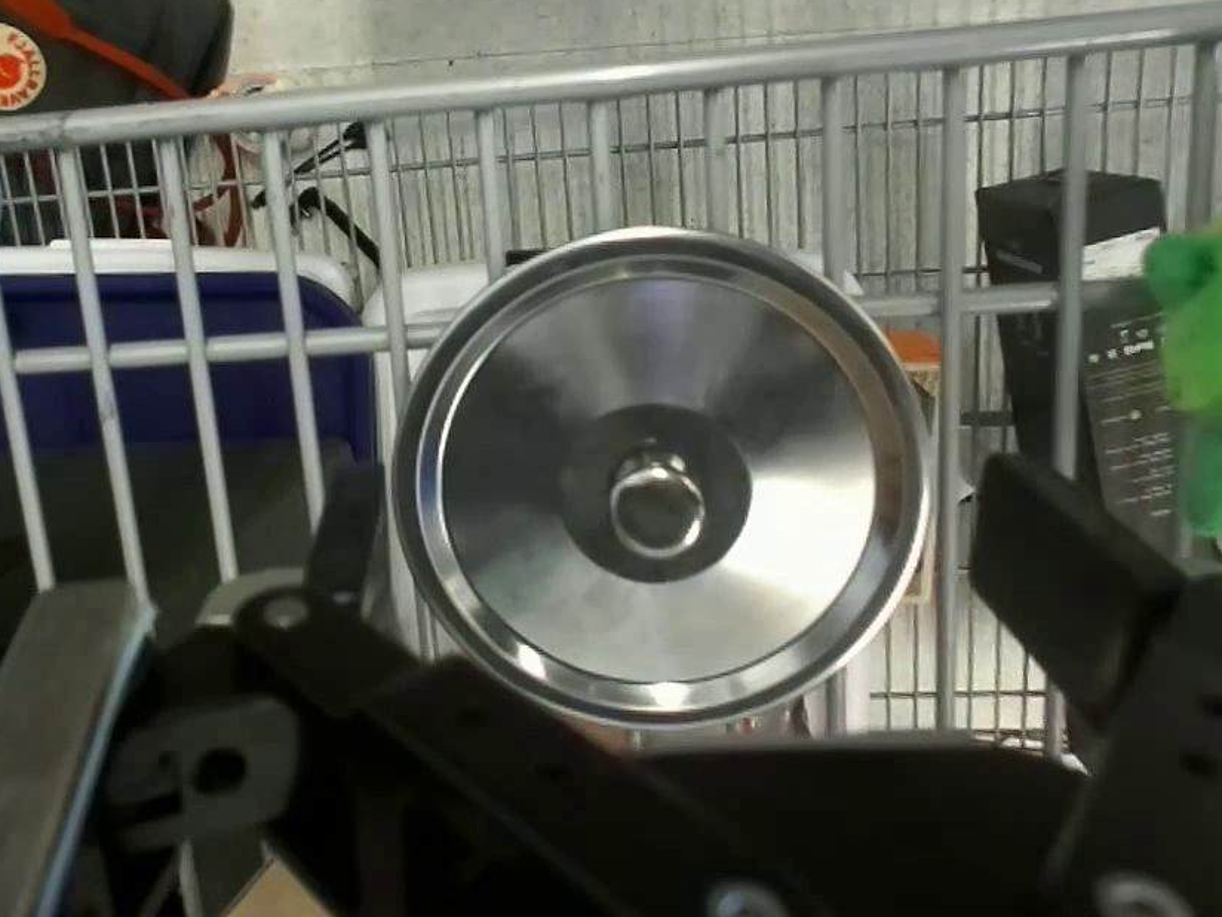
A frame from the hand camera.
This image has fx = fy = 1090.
### Find the true width of the lid.
A: 9.4 cm B: 16.8 cm
A

